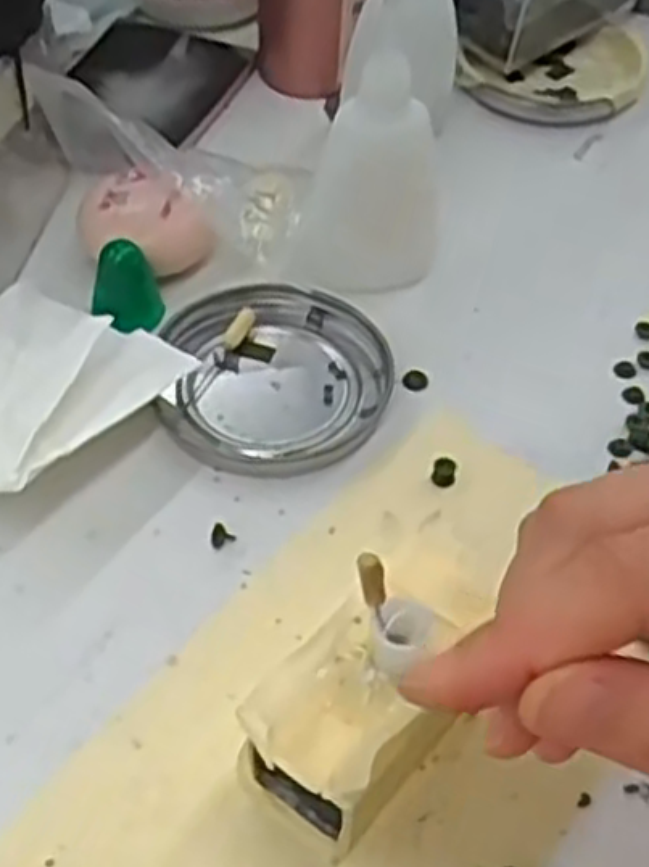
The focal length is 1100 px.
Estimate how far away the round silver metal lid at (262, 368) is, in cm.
36.5
